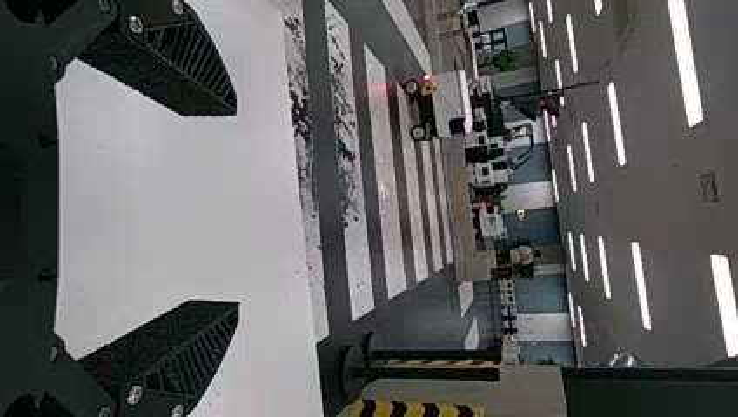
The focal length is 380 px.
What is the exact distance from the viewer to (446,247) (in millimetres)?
5926

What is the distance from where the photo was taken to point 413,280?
3.939 m

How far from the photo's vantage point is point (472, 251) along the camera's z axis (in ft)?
25.188

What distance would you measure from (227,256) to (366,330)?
236.8 centimetres

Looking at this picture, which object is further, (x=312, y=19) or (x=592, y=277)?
(x=592, y=277)

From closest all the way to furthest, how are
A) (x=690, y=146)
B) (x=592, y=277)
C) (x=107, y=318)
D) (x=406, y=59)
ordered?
(x=107, y=318) < (x=690, y=146) < (x=406, y=59) < (x=592, y=277)

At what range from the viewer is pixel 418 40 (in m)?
5.746

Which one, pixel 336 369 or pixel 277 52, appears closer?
pixel 277 52

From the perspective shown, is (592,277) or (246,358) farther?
(592,277)

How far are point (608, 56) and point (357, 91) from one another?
475.8cm

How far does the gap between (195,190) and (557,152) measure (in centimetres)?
1345.6

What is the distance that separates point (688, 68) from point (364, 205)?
3.129 metres

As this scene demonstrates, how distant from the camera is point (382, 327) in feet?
9.726

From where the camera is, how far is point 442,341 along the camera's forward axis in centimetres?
491.7

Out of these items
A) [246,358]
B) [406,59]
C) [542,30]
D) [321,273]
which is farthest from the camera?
[542,30]

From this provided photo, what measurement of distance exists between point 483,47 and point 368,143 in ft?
42.926

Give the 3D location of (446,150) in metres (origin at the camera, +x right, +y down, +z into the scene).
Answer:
(1.316, -1.045, 6.973)

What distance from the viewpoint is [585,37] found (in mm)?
6899

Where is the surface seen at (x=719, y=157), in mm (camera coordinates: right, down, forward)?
(2822, -407, 3070)

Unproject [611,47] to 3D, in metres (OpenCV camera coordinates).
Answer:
(3.515, -2.369, 5.562)

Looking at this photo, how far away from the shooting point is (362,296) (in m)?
2.694

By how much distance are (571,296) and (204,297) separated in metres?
14.357

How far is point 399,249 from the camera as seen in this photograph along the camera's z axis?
3628 mm
